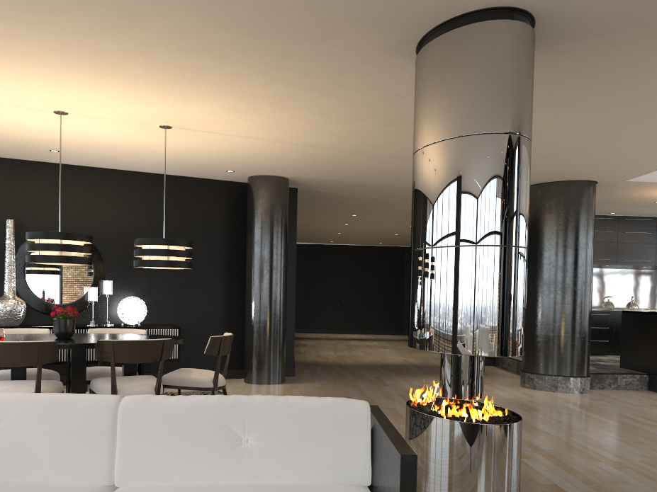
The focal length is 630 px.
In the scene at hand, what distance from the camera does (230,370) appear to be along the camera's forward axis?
28.0 feet

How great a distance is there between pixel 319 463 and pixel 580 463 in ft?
9.85

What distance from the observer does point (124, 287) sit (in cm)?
802

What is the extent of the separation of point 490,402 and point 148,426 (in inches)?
75.6

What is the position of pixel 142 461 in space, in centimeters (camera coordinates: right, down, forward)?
(-69, 80, 225)

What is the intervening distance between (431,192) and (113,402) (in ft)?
6.92

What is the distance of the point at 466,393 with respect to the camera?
3497mm

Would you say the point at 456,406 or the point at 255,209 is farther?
the point at 255,209

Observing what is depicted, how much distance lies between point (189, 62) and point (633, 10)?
269cm

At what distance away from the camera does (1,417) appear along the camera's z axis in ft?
7.41

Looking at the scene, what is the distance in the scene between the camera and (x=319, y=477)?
7.49ft

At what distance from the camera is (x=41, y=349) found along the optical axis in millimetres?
4665

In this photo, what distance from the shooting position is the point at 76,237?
210 inches

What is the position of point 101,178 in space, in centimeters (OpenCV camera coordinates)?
(-285, -85, 800)

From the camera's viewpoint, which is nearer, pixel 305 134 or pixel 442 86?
pixel 442 86

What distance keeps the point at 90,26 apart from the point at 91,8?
0.26 m

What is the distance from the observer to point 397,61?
13.9 ft

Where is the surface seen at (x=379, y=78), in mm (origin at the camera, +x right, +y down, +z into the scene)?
(360, -1171, 4573)

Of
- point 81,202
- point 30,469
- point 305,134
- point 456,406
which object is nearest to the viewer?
point 30,469

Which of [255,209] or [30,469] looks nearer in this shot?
[30,469]

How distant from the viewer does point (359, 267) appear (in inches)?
756

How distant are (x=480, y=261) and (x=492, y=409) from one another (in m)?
0.82

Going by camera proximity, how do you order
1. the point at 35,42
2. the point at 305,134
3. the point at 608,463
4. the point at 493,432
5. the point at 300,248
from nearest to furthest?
1. the point at 493,432
2. the point at 35,42
3. the point at 608,463
4. the point at 305,134
5. the point at 300,248
